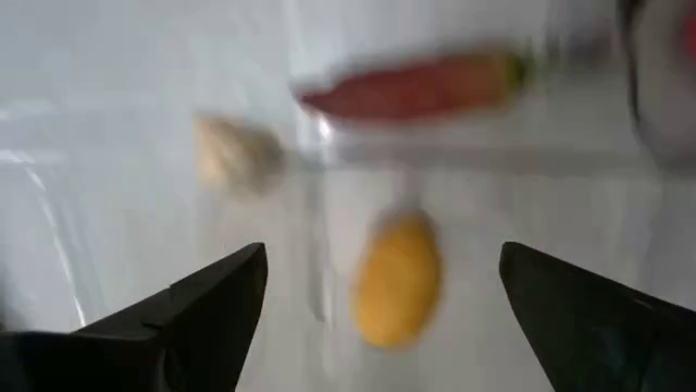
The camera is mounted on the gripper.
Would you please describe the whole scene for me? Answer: The photo is blurry and looks down on a pale, shiny surface with a few food-like items spread out on it. There is a long red item with a green end near the top, a small beige item to the left and a yellow-orange item near the middle. Two black gripper fingers reach in from the lower corners.
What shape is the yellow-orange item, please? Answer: Oval, like an egg
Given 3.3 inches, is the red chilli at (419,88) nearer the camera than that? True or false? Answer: False.
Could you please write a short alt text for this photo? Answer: A blurry view from above of a few food-like items on a pale surface, with dark gripper fingers in the foreground.
